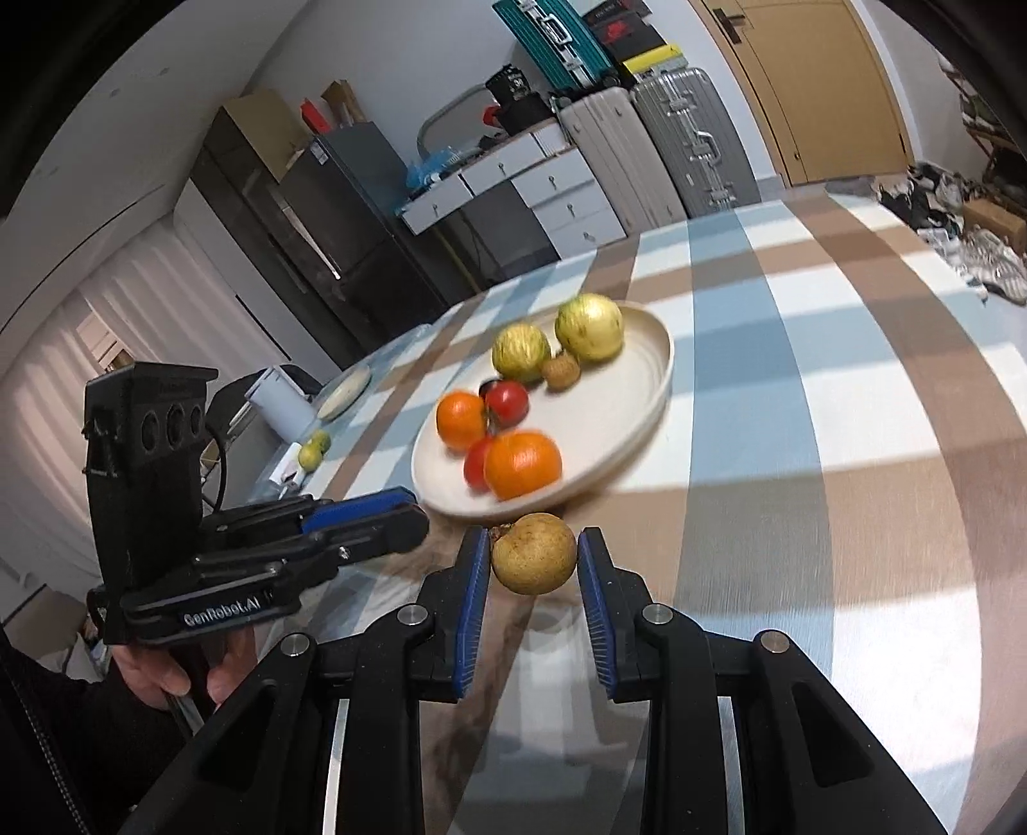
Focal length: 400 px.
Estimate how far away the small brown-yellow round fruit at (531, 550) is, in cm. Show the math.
Actual size ≈ 2.6 cm
Opposite edges: (518, 519), (550, 592)
Apparent size = sqrt((550 - 518)^2 + (592 - 519)^2) = 80 px
Depth = focal length * actual size / apparent size = 400 * 2.6 / 80 = 13.0 cm
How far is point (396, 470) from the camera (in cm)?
34.6
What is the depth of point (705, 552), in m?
0.149
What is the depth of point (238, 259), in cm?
221.0
